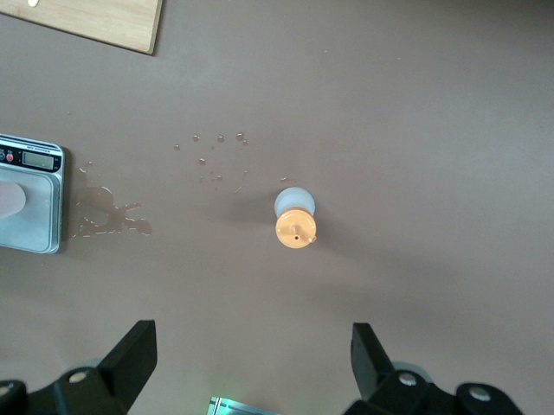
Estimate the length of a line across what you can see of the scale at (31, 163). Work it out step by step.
Actual span ~ 19.8 cm
Opposite edges: (32, 140), (32, 251)
Apparent span = 251 - 140 = 111 px
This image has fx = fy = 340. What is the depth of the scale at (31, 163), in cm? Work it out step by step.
Distance from the camera = focal length * actual span / apparent span = 340 * 19.8 / 111 = 60.6 cm
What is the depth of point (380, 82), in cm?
54.7
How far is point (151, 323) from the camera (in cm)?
15.9
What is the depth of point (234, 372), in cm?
67.3
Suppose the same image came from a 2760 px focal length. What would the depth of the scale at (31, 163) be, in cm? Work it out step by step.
Distance from the camera = focal length * actual span / apparent span = 2760 * 19.8 / 111 = 492.3 cm
